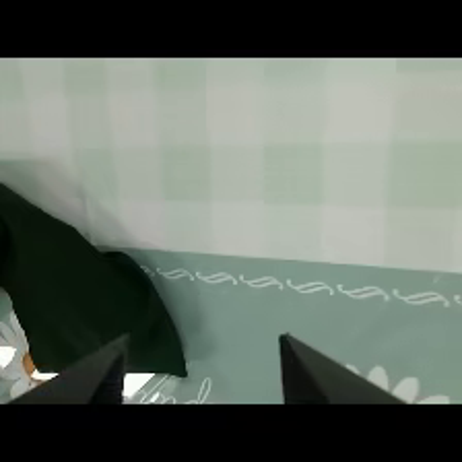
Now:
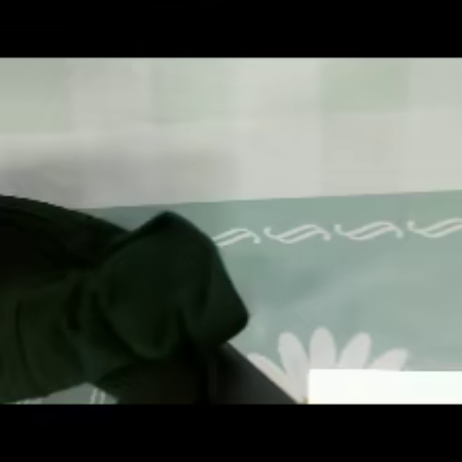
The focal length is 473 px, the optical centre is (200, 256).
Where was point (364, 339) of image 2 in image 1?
[409, 379]
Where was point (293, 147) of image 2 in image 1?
[361, 219]
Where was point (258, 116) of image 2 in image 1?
[335, 194]
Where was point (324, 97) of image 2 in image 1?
[388, 185]
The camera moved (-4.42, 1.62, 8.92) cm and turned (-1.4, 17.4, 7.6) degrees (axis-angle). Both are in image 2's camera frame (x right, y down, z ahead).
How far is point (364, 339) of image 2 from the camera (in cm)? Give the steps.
In image 1: (409, 379)
Lens distortion: small
With the camera's turn undone = (409, 379) rotated by (1.4, -17.4, -7.6) degrees = (265, 340)
Disparity in x = 265 - 364 = -99 px
Pixels from centre = 265 - 200 = 65 px
Depth = (focal length * move right - pixels from centre * move ahead) / disparity = (473 * (-4.42) - 65 * 8.92) / (-99) = (-2090.66 - 579.8) / (-99) = -2670.46 / (-99) = 27.0 cm
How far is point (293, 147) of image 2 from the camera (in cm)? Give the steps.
In image 1: (361, 219)
Lens distortion: small
With the camera's turn undone = (361, 219) rotated by (1.4, -17.4, -7.6) degrees = (206, 199)
Disparity in x = 206 - 293 = -87 px
Pixels from centre = 206 - 200 = 6 px
Depth = (focal length * move right - pixels from centre * move ahead) / disparity = (473 * (-4.42) - 6 * 8.92) / (-87) = (-2090.66 - 53.52) / (-87) = -2144.18 / (-87) = 24.6 cm
